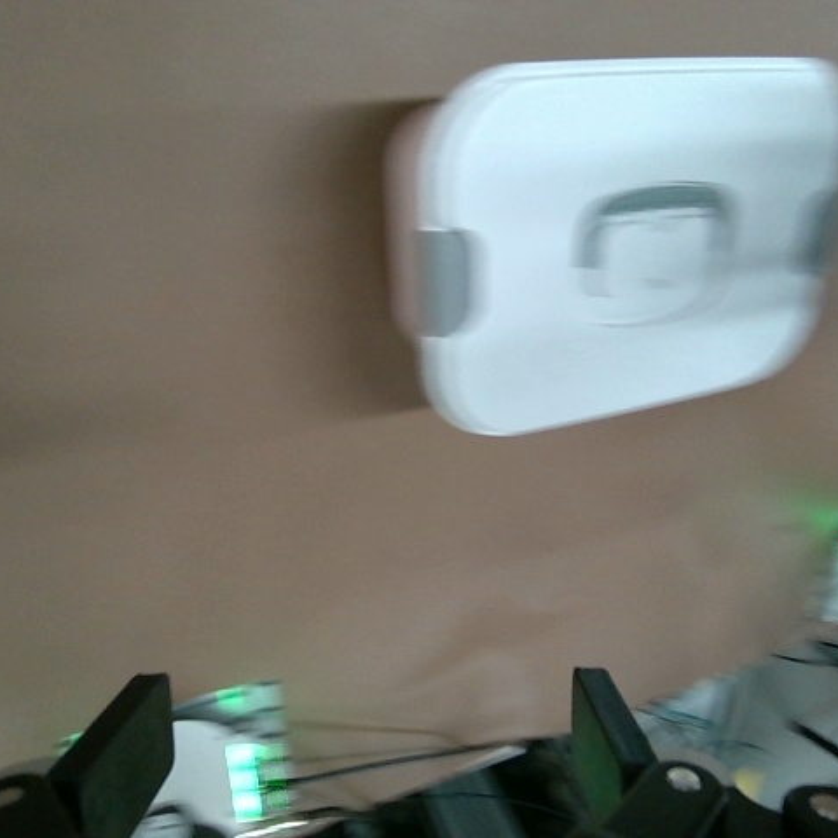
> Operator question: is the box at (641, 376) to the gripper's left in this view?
No.
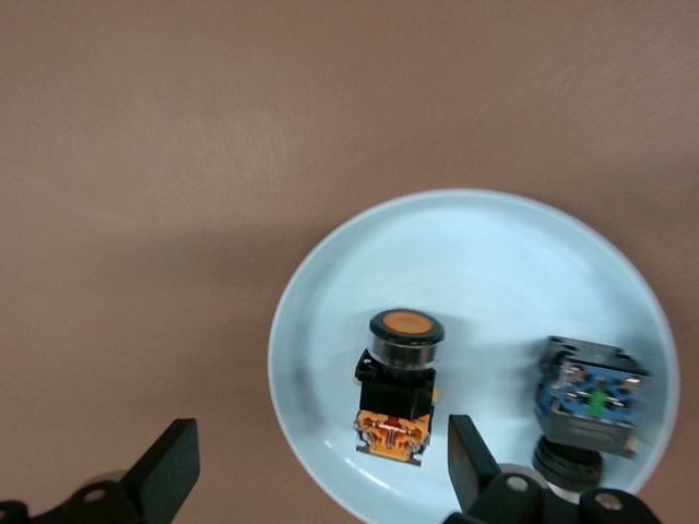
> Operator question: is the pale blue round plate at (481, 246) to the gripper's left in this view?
No.
